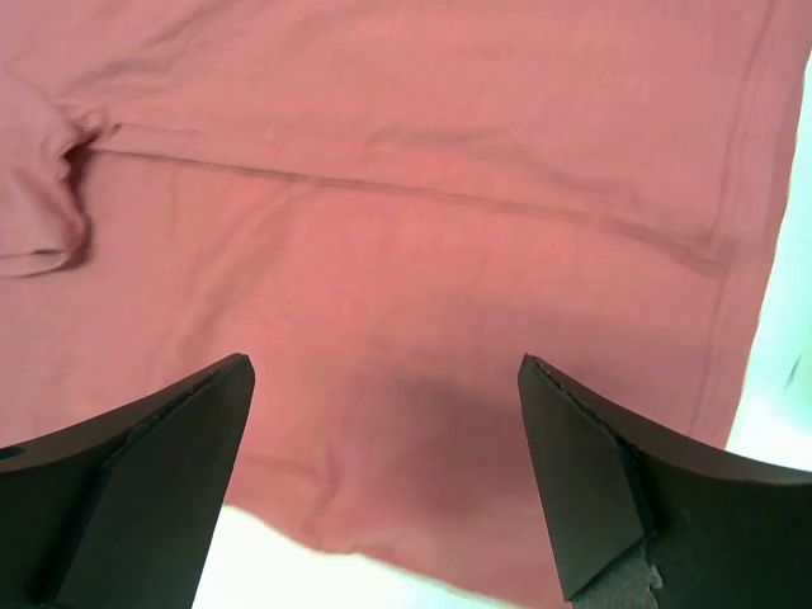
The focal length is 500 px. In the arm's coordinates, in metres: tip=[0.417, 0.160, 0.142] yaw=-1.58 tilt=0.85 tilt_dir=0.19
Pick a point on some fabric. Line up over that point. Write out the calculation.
Fabric: at (382, 199)
Spot straight below the gripper: (445, 328)
Offset right in the image ≈ -0.036 m
Offset up in the image ≈ 0.071 m
Image right, in the arm's axes = (cos(yaw), sin(yaw)) = (cos(-1.58), sin(-1.58)) = (-0.009, -1.000)
Image up, in the arm's axes = (-sin(yaw), cos(yaw)) = (1.000, -0.009)
Move = offset right × image right + offset up × image up = -0.036 × (-0.009, -1.000) + 0.071 × (1.000, -0.009) = (0.071, 0.035) m
Goal = tip + move = (0.417, 0.160) + (0.071, 0.035) = (0.488, 0.195) m
Distance to move = √(0.071² + 0.035²) = 0.079 m
Lined up to begin with (within 0.02 m)? 0.079 ≥ 0.02, so no
